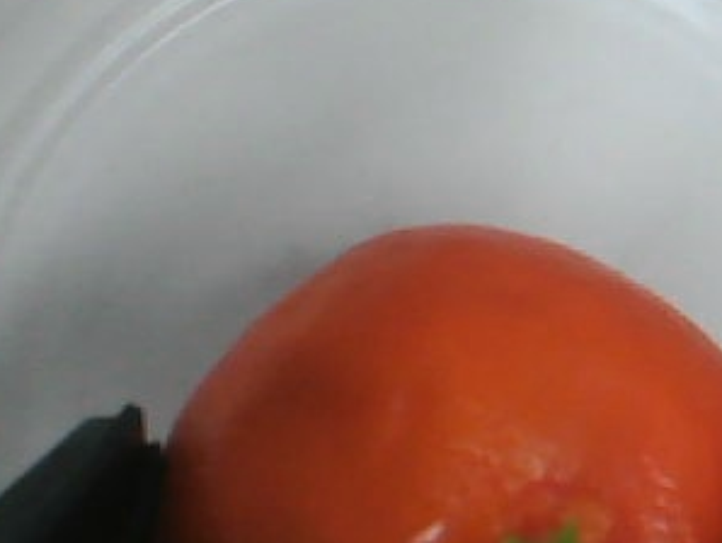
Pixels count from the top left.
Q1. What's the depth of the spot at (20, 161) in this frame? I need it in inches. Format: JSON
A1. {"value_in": 8}

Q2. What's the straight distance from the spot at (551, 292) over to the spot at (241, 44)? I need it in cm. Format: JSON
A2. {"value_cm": 11}

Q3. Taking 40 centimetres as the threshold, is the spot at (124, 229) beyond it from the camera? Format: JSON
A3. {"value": false}

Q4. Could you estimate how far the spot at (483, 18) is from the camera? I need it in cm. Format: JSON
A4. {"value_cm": 21}

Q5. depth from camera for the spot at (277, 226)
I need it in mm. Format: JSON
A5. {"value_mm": 203}

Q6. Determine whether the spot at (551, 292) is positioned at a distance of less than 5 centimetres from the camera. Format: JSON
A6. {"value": false}

